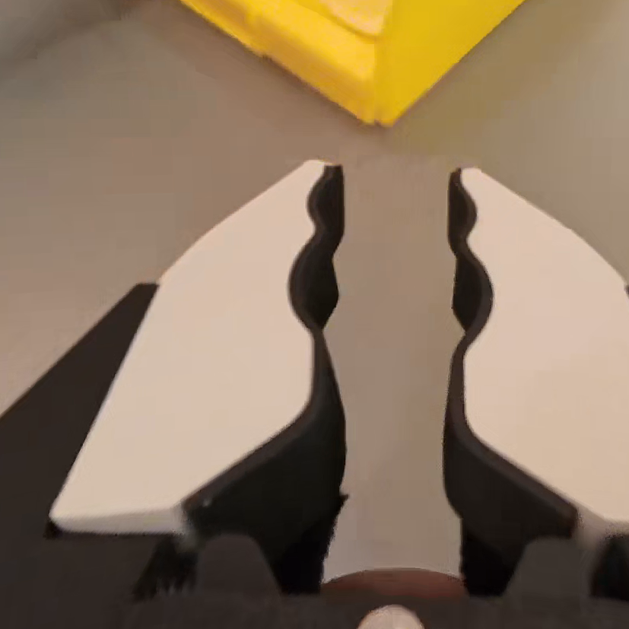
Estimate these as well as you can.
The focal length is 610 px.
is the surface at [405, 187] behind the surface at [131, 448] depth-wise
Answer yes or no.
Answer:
yes
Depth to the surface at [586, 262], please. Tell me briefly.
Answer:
The surface at [586, 262] appears at a camera distance of 3.6 inches.
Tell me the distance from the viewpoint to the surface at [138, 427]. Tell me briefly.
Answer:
The distance between the lens and the surface at [138, 427] is 3.0 inches.
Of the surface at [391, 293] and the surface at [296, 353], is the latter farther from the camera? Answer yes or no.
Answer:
no
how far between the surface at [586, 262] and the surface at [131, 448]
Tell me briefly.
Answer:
The distance separating the surface at [586, 262] and the surface at [131, 448] is roughly 2.7 inches.
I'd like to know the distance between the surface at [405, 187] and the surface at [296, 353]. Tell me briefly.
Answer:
A string stretched from the surface at [405, 187] to the surface at [296, 353] would measure 7.3 inches.
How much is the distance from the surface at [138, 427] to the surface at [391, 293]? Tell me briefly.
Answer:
The surface at [138, 427] and the surface at [391, 293] sit about 6.7 inches from each other.
